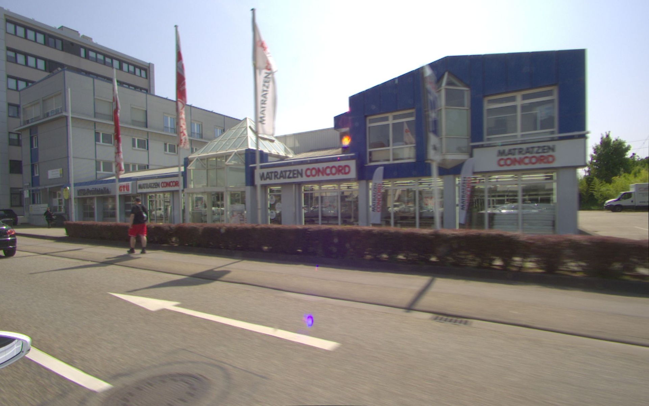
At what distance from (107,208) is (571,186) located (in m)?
38.1

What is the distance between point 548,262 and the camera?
6.21 metres

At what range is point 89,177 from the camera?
107ft

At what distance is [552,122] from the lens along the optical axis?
1261 centimetres

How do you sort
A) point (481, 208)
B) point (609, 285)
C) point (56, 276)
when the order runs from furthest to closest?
point (481, 208)
point (56, 276)
point (609, 285)

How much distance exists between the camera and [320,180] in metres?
16.7

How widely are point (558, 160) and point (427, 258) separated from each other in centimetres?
817

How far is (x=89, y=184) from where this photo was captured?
94.6 ft

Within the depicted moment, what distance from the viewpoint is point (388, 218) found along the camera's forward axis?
18.7 meters

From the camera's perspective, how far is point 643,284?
5.34 meters

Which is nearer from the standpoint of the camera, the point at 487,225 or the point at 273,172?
the point at 487,225

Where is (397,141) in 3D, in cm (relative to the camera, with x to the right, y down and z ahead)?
(412, -370, 1893)

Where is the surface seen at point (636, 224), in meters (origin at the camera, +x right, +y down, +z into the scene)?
(19.22, 0.91, 20.46)

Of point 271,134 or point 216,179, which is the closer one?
point 271,134

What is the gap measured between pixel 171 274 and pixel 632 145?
58732mm

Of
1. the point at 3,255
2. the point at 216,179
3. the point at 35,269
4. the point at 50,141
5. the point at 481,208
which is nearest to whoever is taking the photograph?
the point at 35,269

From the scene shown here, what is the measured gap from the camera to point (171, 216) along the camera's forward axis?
21104mm

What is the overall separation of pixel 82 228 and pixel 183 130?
7.52 meters

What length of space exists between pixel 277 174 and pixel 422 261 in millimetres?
12096

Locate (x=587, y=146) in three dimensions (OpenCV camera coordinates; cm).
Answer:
(911, -209, 1152)

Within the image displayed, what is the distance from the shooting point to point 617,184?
39727 mm

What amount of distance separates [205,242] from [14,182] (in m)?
45.6

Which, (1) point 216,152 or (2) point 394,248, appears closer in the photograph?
(2) point 394,248
